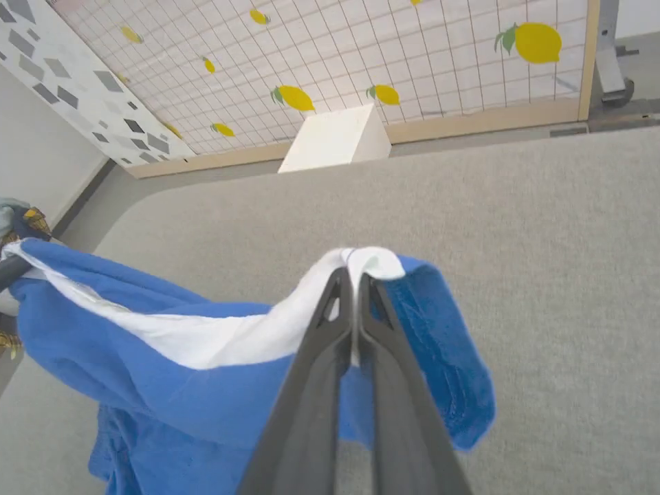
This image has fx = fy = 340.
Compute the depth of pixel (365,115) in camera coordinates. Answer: 85.1 cm.
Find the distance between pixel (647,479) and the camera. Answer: 15.6 cm.
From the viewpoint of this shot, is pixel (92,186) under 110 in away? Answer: Yes.
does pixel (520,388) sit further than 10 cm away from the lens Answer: Yes.
